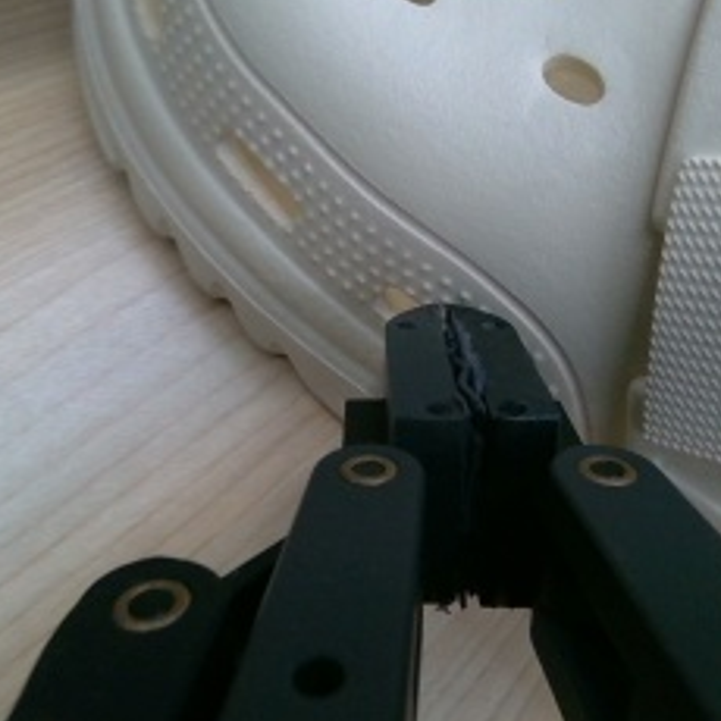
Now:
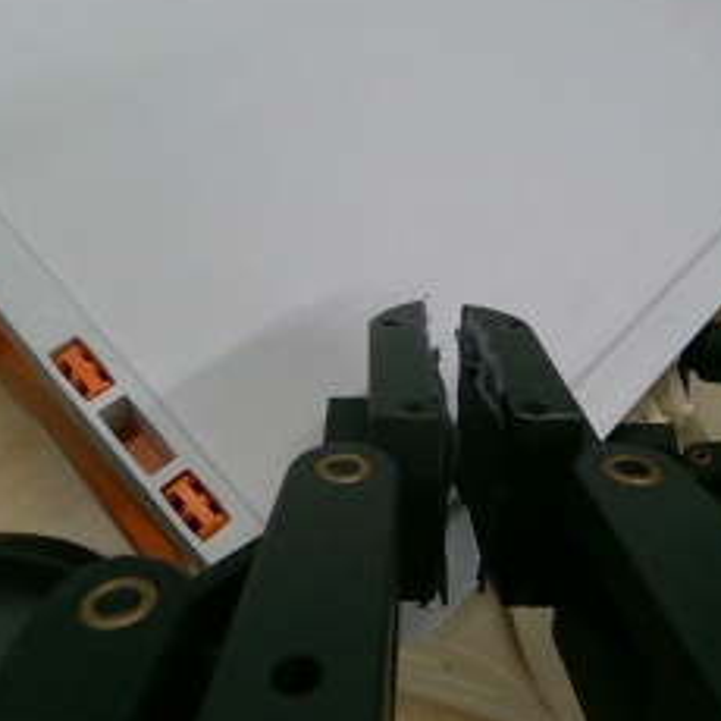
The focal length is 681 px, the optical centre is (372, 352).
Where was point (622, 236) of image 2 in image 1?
out of view
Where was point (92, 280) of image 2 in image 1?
out of view
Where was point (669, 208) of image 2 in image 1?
out of view
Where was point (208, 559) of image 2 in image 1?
on the gripper
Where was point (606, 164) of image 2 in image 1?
out of view
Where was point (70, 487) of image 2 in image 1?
out of view
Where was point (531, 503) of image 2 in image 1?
on the gripper
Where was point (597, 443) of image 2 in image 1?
on the gripper
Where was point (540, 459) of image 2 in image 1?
on the gripper
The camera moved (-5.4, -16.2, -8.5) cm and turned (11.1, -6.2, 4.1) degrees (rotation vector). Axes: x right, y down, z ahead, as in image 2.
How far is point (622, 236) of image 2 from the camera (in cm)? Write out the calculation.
Match in image 1: out of view, so can't triangulate
Depth ≈ 13.6 cm
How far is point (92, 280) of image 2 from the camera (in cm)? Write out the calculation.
Match in image 1: out of view, so can't triangulate
Depth ≈ 10.8 cm
